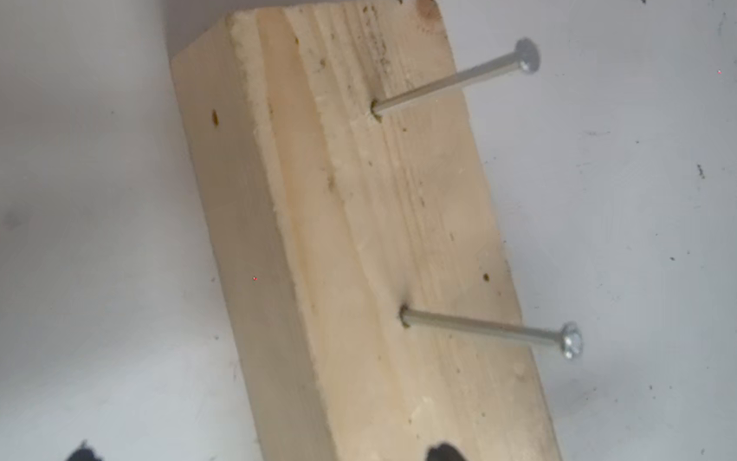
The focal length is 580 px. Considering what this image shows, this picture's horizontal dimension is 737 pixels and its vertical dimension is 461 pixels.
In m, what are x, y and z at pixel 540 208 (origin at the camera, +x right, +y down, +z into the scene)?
(0.073, -0.011, 0.278)

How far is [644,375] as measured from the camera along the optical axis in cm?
31.6

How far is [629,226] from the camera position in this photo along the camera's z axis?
12.73 inches

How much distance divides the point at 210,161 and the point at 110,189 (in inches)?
1.13

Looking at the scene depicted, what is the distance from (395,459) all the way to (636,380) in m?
0.19

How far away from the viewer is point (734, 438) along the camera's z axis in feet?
1.19

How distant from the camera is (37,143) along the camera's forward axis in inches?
5.51

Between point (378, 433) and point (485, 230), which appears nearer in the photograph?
point (378, 433)

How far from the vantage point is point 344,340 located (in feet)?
0.50

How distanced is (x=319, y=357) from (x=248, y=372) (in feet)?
0.12

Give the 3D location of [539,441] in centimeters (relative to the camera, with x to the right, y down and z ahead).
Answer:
(4.8, 5.7, 19.6)

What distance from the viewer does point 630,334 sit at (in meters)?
0.31

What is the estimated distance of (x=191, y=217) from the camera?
0.17 meters

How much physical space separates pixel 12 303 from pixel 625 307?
0.27 meters

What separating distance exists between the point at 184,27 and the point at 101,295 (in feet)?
0.26

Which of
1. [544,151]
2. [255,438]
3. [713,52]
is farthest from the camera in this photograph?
[713,52]

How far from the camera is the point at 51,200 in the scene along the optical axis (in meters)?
0.14

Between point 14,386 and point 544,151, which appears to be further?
point 544,151

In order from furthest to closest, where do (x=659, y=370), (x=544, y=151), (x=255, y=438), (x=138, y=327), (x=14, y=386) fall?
(x=659, y=370) → (x=544, y=151) → (x=255, y=438) → (x=138, y=327) → (x=14, y=386)

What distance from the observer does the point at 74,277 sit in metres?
0.14

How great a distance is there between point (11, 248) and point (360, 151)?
0.09m

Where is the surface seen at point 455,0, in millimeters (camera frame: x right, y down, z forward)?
(36, -94, 255)

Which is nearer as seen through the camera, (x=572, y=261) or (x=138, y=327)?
(x=138, y=327)
